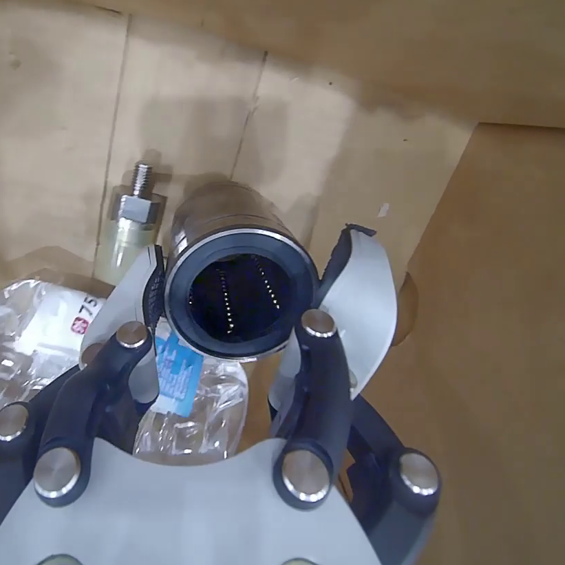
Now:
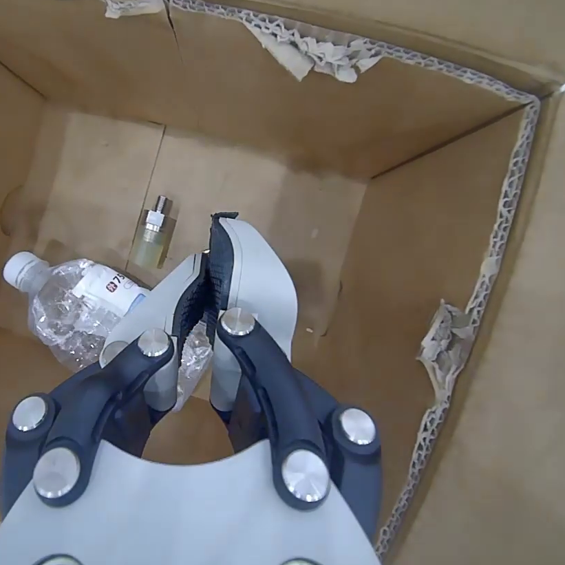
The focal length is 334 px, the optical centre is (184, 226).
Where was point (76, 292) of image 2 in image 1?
[23, 348]
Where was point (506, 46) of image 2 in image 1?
out of view
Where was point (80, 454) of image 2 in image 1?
on the gripper
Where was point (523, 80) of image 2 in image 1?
out of view
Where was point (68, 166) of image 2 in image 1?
out of view
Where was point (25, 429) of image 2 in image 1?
on the gripper
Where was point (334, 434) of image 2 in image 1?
on the gripper
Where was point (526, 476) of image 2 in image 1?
out of view
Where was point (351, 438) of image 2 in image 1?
on the gripper
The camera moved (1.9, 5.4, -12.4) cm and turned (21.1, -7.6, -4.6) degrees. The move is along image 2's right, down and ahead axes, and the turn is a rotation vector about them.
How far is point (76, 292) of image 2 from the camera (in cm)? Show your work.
Same point in image 1: (23, 348)
Lens distortion: small
Without the rotation = (23, 348) rotated by (-21.1, 7.6, 4.6) degrees = (30, 488)
Shift in y = 488 - 292 = 196 px
Pixels from centre = 488 - 226 = 262 px
Depth = (focal length × move down - pixels from centre × move ahead) / shift = (334 × 5.4 - 262 × (-12.4)) / 196 = (1803.6 - (-3248.8)) / 196 = 5052.4 / 196 = 25.8 cm
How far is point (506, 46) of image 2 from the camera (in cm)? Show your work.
Same point in image 1: out of view, so can't triangulate
Depth by eye ≈ 10.3 cm
